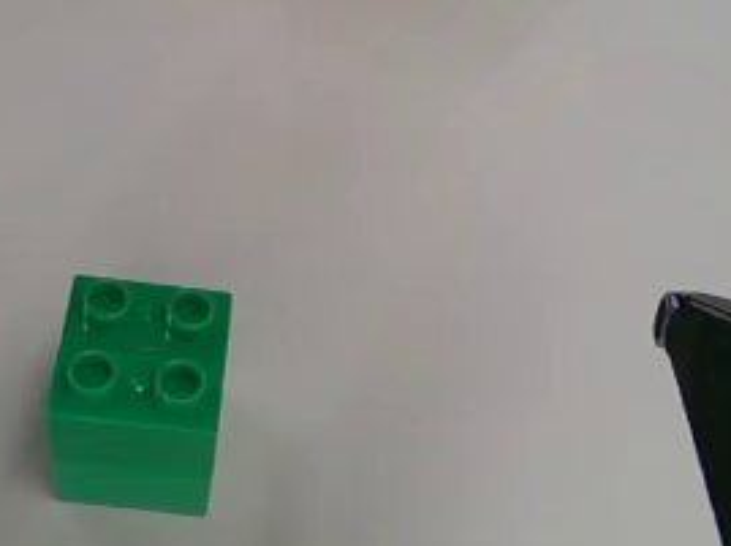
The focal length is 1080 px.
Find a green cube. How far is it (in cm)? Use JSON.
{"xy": [137, 392], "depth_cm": 18.5}
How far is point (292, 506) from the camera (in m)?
0.211
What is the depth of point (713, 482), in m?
0.092
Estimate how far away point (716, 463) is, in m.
0.091
